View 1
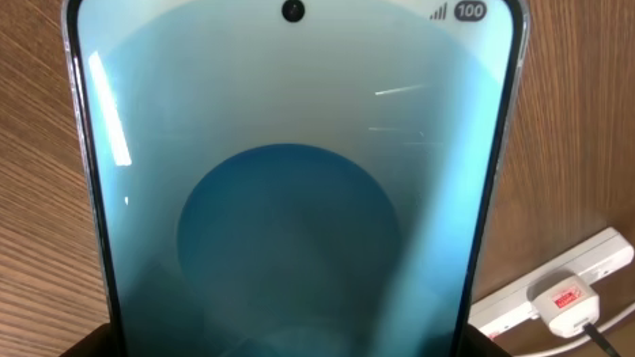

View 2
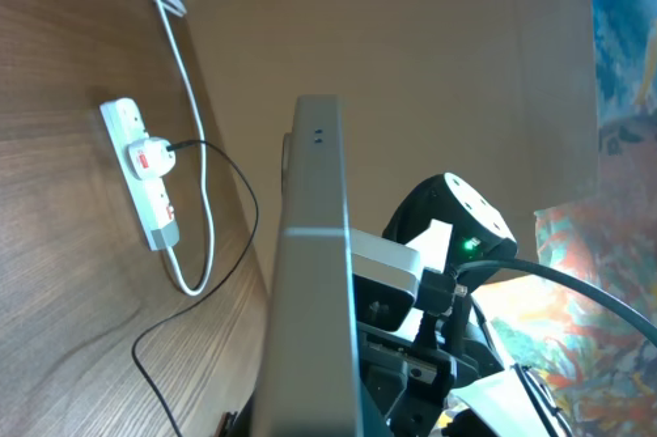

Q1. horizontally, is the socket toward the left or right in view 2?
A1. Left

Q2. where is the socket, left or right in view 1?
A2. Right

